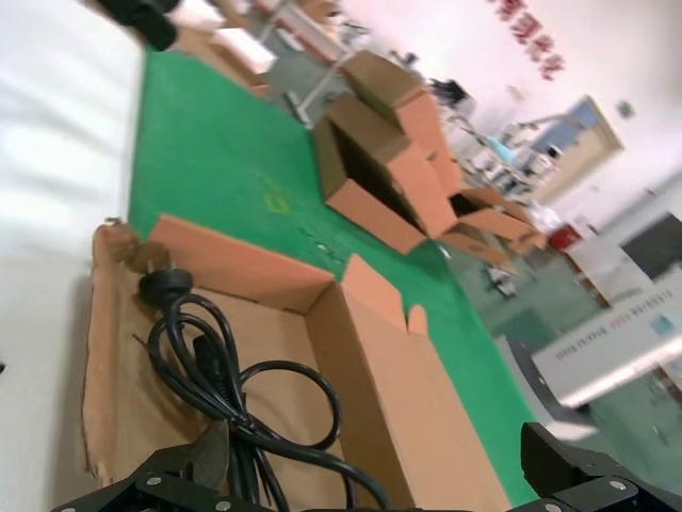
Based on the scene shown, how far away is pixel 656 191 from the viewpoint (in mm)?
6055

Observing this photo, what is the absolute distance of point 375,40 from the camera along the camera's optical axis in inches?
175.02

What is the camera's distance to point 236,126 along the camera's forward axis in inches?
23.59

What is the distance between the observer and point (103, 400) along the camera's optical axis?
0.700 ft

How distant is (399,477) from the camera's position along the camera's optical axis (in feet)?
0.99

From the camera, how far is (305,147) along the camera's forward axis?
727 millimetres

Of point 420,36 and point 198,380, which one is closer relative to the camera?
point 198,380

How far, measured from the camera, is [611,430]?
3.32 meters

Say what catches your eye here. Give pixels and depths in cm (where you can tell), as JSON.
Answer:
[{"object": "cord", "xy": [214, 373]}, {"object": "box floor", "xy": [118, 364], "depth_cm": 26.2}]

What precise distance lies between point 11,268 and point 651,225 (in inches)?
280.98

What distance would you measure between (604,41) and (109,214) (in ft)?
19.63

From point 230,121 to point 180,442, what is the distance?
18.34 inches

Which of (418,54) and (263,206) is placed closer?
(263,206)

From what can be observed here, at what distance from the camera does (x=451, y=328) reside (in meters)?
0.64

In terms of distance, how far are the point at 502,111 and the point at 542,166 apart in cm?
91.0

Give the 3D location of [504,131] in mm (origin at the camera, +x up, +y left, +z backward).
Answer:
(1624, -2066, -5325)

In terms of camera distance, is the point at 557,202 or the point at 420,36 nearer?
the point at 420,36

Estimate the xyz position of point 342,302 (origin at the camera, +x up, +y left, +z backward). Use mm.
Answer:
(-41, 1, -395)
